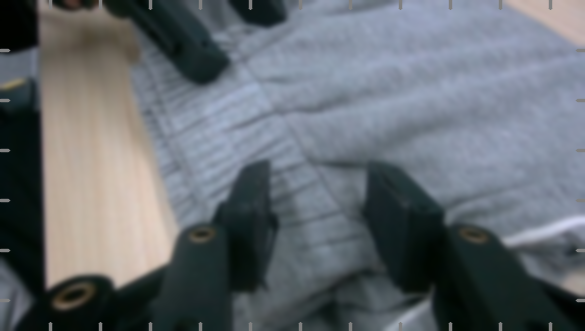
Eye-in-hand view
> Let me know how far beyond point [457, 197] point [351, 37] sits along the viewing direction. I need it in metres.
0.048
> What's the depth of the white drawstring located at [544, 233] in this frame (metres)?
0.092
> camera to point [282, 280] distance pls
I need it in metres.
0.084
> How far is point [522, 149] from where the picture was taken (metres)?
0.104
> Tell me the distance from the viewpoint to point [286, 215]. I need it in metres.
0.093
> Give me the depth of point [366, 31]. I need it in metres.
0.147
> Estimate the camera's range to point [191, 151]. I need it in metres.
0.107
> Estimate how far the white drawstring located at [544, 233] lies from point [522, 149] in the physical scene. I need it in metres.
0.029
